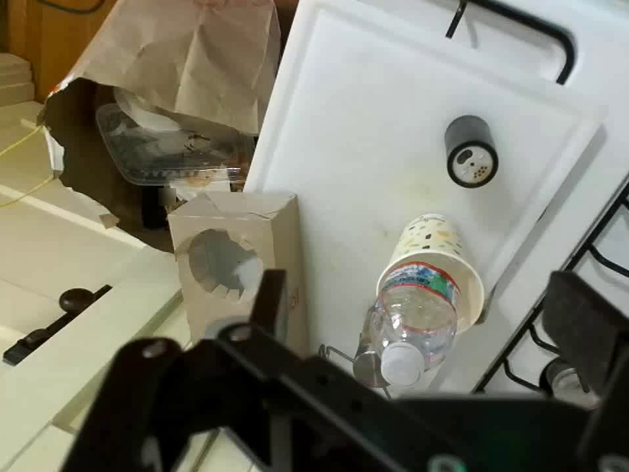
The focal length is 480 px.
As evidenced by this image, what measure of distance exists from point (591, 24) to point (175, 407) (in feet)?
1.57

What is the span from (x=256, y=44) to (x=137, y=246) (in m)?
0.55

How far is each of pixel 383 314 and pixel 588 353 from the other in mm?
222

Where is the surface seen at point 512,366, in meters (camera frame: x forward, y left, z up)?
(0.585, -0.242, -0.161)

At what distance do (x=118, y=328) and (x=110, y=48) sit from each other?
0.38 metres

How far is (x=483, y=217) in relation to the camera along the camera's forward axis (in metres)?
0.47

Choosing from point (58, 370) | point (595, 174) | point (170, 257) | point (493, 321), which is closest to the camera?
point (595, 174)

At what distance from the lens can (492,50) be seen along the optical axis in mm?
465

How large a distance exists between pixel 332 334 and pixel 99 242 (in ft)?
2.31

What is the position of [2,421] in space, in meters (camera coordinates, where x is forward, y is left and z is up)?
(0.542, 0.347, -0.207)

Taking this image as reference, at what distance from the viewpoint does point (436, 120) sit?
44.5cm

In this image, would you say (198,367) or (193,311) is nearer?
(198,367)

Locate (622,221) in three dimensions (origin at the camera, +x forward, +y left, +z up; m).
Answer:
(0.494, -0.320, 0.015)

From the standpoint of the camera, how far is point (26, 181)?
119.3 cm

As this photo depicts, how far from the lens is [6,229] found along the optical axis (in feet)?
3.36

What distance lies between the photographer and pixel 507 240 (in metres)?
0.48

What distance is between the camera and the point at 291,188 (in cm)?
51.0

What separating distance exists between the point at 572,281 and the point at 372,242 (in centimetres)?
36.8

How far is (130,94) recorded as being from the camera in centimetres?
65.2

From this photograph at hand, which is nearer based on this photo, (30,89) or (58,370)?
(58,370)

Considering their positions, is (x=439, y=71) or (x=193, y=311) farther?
(x=193, y=311)

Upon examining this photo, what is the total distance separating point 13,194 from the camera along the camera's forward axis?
1.14 meters

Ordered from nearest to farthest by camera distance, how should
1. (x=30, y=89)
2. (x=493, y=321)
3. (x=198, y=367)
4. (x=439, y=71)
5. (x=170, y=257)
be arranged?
(x=198, y=367)
(x=439, y=71)
(x=493, y=321)
(x=170, y=257)
(x=30, y=89)
